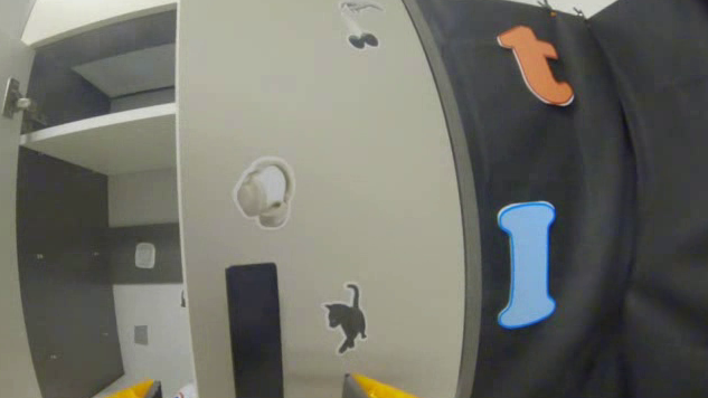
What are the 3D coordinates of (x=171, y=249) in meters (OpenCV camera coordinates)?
(-0.318, 0.100, 0.562)

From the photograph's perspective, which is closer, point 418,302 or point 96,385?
point 418,302

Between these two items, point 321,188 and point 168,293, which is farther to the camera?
point 168,293

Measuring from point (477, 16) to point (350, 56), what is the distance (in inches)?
30.17

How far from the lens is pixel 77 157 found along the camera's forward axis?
15.92 inches

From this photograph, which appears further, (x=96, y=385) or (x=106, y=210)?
(x=106, y=210)

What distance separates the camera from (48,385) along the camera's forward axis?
10.34 inches

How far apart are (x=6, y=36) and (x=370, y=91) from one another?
42.5 centimetres

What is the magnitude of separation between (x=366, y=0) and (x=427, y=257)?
30.1 centimetres

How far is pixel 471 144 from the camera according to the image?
761mm

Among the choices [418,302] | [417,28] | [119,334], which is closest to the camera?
[418,302]

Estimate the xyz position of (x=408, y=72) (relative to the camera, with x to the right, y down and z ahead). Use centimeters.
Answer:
(6.2, -14.2, 33.9)

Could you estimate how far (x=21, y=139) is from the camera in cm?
29.0

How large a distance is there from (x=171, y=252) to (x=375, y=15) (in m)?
0.531

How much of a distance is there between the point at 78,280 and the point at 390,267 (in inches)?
18.19

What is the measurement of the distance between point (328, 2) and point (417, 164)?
194 mm

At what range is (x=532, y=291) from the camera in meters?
0.722

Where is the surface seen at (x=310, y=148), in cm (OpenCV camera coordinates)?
(-3.0, -4.1, 25.3)

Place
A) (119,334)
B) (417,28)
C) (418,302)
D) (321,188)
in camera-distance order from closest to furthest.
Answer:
(321,188) < (418,302) < (417,28) < (119,334)

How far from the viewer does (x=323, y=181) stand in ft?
0.833

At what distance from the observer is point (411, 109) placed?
0.326 m

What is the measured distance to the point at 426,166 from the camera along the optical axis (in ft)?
1.057

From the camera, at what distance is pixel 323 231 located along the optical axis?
0.247m
